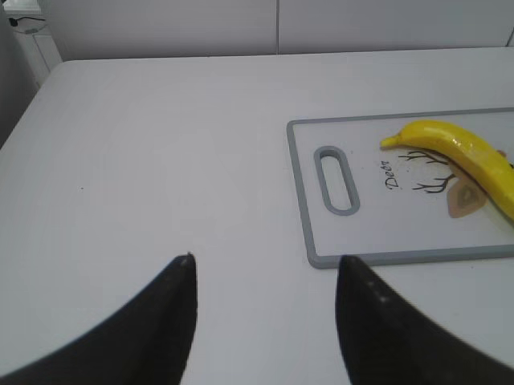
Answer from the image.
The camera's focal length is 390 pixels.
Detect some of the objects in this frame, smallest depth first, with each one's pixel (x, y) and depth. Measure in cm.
- white cutting board: [394, 221]; 42.4 cm
- yellow banana: [491, 171]; 43.2 cm

